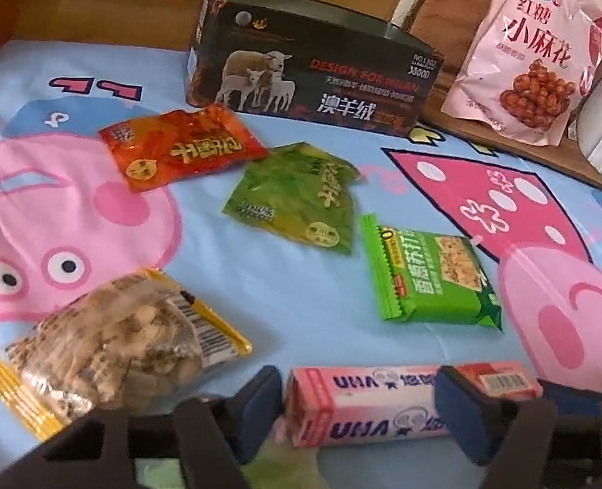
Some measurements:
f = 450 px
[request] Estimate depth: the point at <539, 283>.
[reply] 277 millimetres
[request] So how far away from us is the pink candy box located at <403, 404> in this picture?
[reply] 140 millimetres
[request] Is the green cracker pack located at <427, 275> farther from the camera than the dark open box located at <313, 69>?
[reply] no
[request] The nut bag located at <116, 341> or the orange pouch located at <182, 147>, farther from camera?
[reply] the orange pouch
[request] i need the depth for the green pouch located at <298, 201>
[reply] 248 millimetres
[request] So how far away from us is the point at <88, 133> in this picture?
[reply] 252 millimetres
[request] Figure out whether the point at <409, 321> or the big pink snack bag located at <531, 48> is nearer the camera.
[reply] the point at <409, 321>
